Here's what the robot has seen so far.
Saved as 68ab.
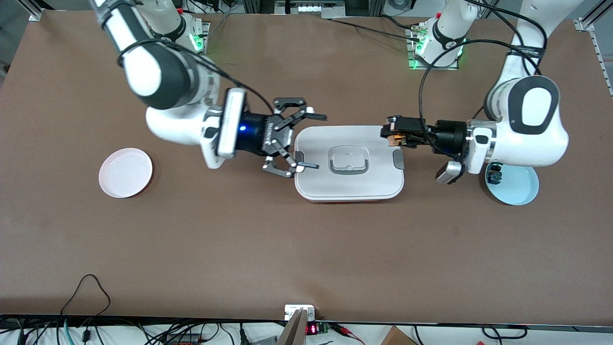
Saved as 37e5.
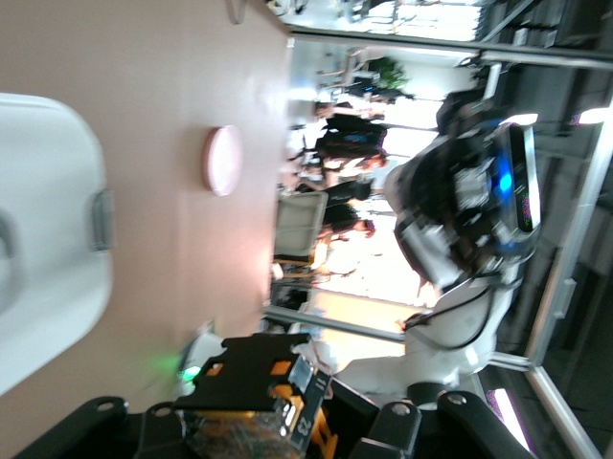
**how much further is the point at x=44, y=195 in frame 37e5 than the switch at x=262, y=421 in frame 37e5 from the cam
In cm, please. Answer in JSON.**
{"answer_cm": 25.8}

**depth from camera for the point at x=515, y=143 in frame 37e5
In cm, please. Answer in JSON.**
{"answer_cm": 27.4}

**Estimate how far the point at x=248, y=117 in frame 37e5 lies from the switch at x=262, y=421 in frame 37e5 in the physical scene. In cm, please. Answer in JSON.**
{"answer_cm": 114.7}

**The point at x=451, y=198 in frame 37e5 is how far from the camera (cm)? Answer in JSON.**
{"answer_cm": 29.8}

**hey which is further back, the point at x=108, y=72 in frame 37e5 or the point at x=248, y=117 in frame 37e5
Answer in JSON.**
{"answer": "point at x=248, y=117 in frame 37e5"}

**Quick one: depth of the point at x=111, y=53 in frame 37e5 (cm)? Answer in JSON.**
{"answer_cm": 55.7}

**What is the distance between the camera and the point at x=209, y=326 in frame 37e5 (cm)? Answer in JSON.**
{"answer_cm": 110.3}

